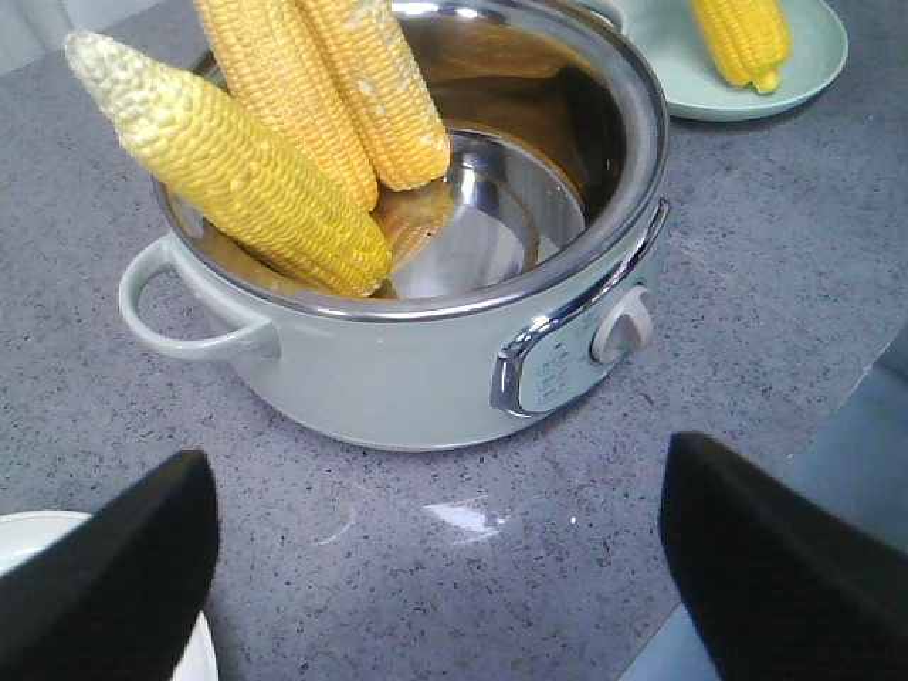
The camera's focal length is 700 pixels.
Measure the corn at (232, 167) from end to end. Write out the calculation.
True size ≈ 17.1 cm
Opposite edges: (70, 34), (377, 286)
Size in the image = √((377 - 70)² + (286 - 34)²) = 397 px
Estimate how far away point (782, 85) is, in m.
0.520
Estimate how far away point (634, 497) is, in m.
0.356
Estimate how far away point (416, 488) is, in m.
0.363
